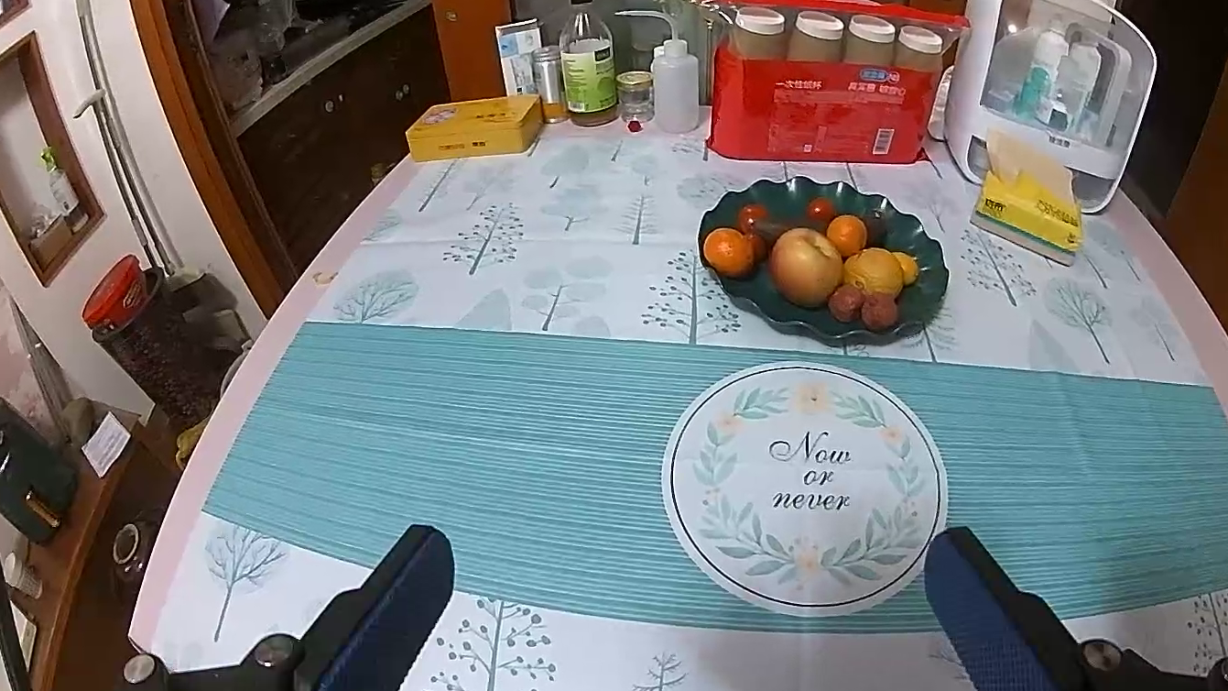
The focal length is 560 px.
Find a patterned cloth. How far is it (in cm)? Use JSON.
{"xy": [502, 446], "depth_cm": 39.5}
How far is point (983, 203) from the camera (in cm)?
55.9
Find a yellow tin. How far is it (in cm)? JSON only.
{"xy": [472, 126], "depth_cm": 67.0}
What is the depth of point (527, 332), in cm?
47.3
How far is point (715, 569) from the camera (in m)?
0.336
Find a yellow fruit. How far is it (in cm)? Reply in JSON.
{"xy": [872, 270], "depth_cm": 45.4}
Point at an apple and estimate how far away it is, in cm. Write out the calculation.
Pixel: (804, 268)
Edge pixels: (774, 245), (833, 290)
Size in the image = √((833 − 774)² + (290 − 245)²) = 74 px
Actual size ≈ 6.1 cm
Depth = focal length × actual size / size in the image = 560 × 6.1 / 74 = 46.2 cm
